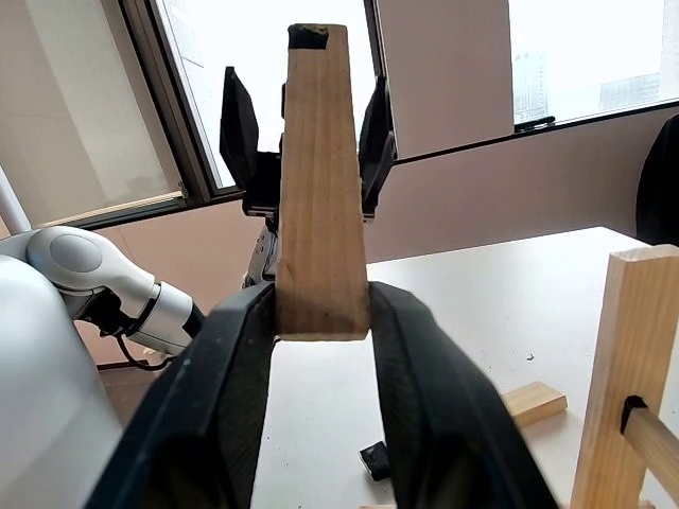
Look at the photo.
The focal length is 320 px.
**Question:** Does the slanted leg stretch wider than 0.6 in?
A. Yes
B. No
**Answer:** A. Yes

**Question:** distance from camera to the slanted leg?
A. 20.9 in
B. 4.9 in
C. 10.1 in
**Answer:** B. 4.9 in

